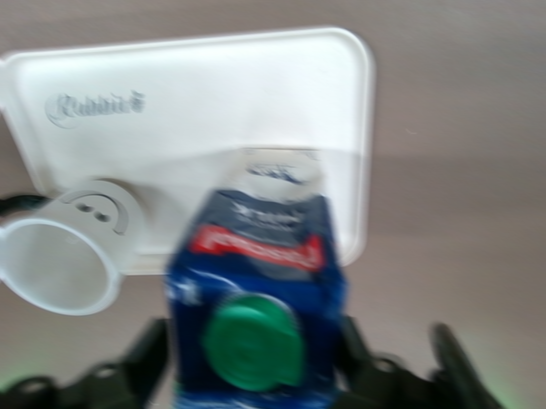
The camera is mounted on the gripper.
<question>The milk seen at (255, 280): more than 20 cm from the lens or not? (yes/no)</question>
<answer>No.</answer>
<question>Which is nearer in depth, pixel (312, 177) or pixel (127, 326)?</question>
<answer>pixel (312, 177)</answer>
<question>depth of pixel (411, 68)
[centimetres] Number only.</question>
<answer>26.0</answer>
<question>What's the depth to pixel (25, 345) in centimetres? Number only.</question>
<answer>43.1</answer>
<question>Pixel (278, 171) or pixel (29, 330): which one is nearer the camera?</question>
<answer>pixel (278, 171)</answer>
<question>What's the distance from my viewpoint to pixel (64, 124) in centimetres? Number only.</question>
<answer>28.9</answer>
